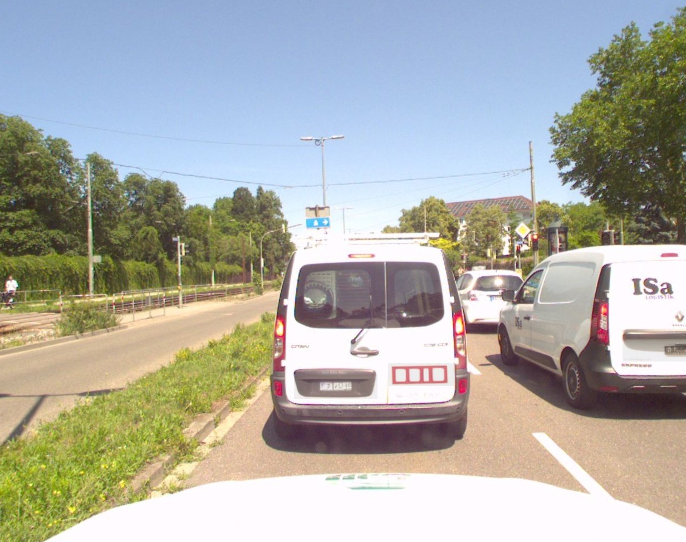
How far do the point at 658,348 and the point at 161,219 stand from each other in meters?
66.7

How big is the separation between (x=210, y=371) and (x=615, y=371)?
475 cm

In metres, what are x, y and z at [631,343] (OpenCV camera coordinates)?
(2.92, 0.72, 5.36)

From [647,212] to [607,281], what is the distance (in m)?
60.0

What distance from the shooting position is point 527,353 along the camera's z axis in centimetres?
737

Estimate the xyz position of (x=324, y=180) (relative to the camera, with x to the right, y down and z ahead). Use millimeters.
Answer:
(-952, -4731, 28844)

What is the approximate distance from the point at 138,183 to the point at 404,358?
6884 cm

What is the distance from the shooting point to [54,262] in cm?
3886

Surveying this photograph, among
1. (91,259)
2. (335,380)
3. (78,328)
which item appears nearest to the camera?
(335,380)

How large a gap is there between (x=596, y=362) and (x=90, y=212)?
44.5 meters

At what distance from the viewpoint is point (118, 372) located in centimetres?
897

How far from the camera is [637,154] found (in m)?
38.3

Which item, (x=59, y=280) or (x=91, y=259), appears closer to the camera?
(x=59, y=280)

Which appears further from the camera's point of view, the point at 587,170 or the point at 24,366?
the point at 587,170

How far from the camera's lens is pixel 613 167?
36061 millimetres

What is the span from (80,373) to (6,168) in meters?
40.5

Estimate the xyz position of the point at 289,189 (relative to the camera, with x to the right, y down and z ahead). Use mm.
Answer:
(-2594, -3915, 26576)

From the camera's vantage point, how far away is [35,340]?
13533mm

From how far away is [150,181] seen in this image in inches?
2754

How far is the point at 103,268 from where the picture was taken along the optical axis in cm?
4496

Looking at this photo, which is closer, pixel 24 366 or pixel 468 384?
pixel 468 384

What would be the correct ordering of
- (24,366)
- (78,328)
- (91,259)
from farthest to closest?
(91,259) > (78,328) > (24,366)

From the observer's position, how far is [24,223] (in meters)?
40.9
